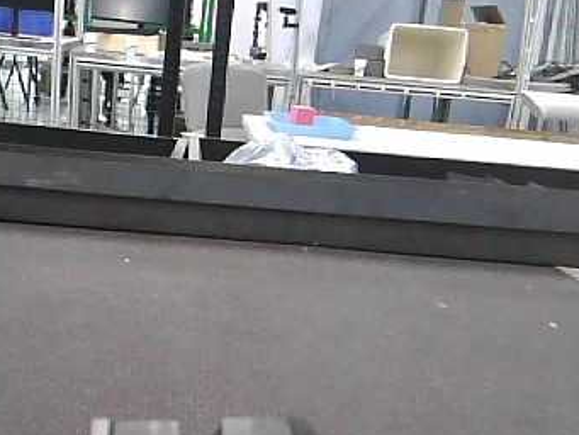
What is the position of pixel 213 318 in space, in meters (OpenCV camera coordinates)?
(-0.063, 0.084, 0.691)

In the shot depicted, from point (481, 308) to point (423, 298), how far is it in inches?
2.05

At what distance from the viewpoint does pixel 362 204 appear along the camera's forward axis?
937 mm

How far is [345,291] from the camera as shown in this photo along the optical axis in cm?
80.2

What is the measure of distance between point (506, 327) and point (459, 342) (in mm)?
74

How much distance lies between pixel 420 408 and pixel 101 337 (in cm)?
23.6

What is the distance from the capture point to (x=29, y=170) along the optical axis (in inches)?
35.11

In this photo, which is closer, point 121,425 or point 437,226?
point 121,425

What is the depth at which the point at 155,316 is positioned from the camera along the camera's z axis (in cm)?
67.9

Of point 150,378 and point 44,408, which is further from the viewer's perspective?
point 150,378

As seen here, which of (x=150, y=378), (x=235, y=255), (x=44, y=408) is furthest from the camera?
(x=235, y=255)

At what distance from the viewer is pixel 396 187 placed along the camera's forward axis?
3.100ft

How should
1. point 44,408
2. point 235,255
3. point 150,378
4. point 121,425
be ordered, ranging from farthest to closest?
point 235,255 > point 150,378 > point 44,408 > point 121,425

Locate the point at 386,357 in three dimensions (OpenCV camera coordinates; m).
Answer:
(0.074, 0.108, 0.658)

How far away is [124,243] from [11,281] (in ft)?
0.58

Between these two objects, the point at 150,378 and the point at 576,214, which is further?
the point at 576,214

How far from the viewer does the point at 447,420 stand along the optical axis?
56.5cm

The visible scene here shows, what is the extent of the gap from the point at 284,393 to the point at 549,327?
31.6 cm

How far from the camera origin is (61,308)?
670 millimetres

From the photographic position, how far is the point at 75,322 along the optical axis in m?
0.65

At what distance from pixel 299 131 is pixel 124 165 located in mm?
1322

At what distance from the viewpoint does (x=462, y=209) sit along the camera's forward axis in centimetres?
95.0

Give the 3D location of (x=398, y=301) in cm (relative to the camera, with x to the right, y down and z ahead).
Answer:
(10.0, 7.8, 79.3)
